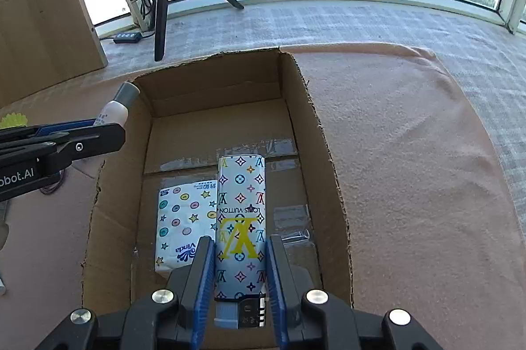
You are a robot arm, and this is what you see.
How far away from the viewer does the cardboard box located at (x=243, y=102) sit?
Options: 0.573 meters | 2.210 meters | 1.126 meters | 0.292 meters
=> 0.292 meters
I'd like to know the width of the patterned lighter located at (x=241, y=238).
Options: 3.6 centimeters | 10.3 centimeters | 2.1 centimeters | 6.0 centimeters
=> 2.1 centimeters
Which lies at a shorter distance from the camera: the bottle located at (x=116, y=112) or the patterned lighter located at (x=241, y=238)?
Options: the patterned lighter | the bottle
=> the patterned lighter
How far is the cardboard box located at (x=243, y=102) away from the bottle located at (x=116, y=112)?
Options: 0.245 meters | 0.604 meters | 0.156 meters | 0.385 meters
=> 0.156 meters
